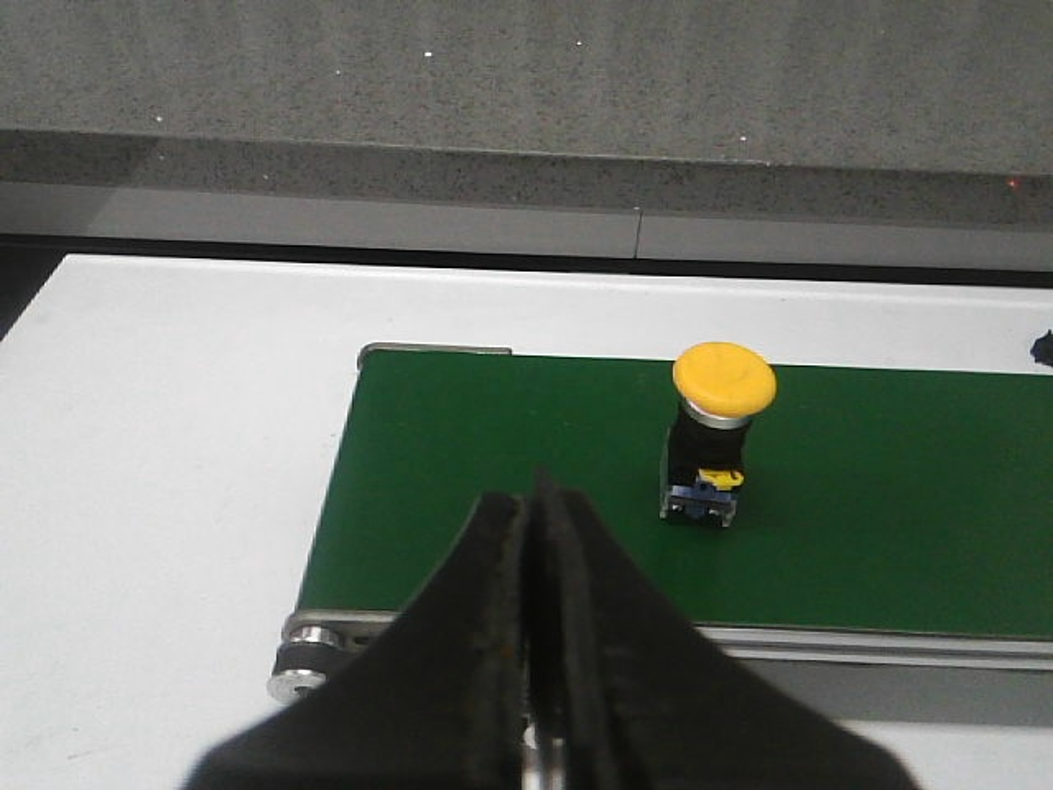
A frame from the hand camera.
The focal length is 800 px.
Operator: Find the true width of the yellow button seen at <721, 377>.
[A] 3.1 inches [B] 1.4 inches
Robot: B
